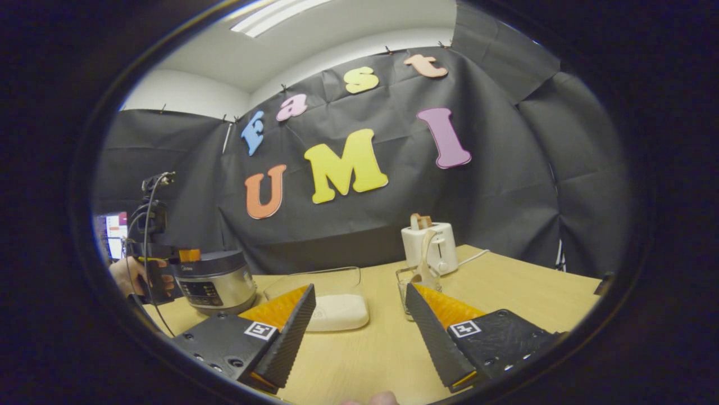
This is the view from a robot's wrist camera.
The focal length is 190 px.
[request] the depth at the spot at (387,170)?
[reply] ~723 mm
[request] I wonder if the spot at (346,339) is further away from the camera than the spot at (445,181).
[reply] no
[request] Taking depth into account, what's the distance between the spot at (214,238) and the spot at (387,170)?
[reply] ~1199 mm
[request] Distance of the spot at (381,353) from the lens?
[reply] ~211 mm
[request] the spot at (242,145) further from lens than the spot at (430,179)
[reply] yes
